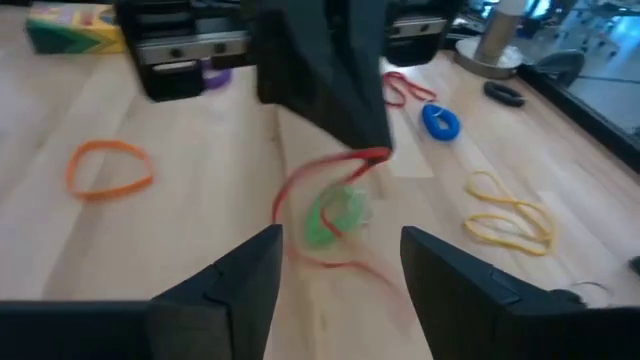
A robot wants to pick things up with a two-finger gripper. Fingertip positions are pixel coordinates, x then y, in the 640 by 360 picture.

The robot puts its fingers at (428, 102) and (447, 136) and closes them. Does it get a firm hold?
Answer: No

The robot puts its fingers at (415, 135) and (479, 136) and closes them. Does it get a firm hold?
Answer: No

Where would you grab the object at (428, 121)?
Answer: [[415, 122], [466, 127]]

